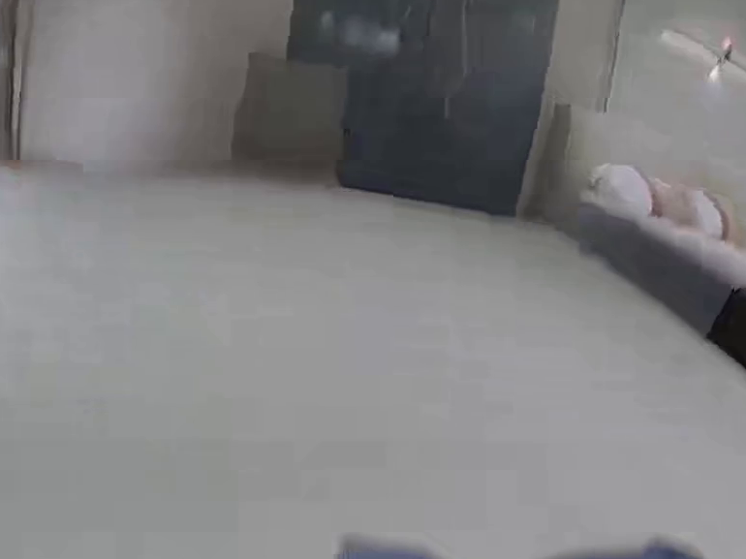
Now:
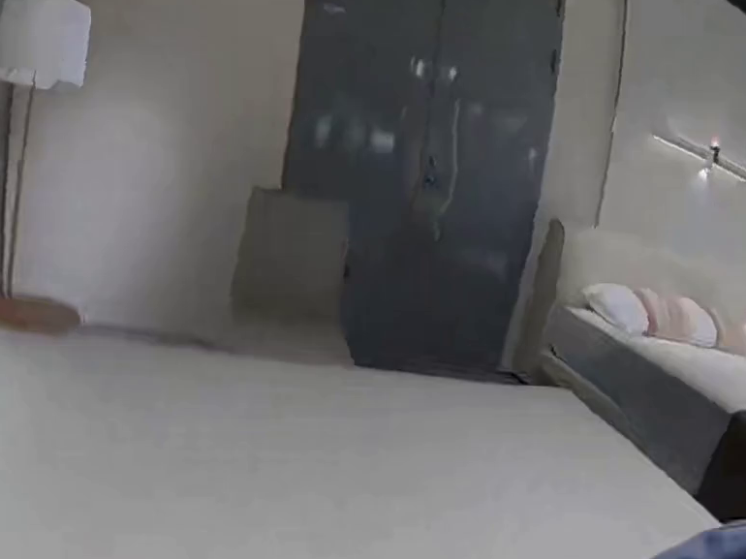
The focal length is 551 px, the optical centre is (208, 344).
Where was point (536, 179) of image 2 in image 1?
[542, 63]
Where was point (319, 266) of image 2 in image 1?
[318, 127]
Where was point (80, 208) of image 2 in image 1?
[88, 93]
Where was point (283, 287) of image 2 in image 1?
[283, 147]
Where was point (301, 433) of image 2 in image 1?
[286, 231]
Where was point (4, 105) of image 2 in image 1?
[9, 6]
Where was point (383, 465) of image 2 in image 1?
[364, 254]
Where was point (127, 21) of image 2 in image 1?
out of view
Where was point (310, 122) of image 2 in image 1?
[315, 15]
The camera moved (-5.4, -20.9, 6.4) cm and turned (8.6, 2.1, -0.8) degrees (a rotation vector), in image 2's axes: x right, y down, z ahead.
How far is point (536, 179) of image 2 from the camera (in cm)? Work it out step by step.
In image 1: (542, 63)
Lens distortion: too large to triangulate
Depth by eye ~ 262.1 cm
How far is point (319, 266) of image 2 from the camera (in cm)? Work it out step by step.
In image 1: (318, 127)
Lens distortion: too large to triangulate
Depth by eye ~ 186.2 cm
